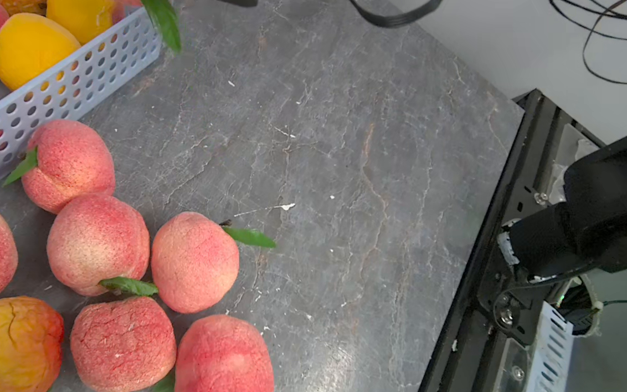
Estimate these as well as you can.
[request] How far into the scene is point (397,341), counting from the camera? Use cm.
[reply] About 37.4 centimetres.
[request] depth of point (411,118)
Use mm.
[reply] That's 530 millimetres.
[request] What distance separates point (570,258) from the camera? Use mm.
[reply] Estimated at 437 millimetres.
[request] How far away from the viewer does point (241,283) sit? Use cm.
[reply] It's 32.3 centimetres away.
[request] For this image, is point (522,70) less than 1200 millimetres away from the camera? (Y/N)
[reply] Y.
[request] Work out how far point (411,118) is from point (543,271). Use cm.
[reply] Around 21.5 centimetres, point to point.
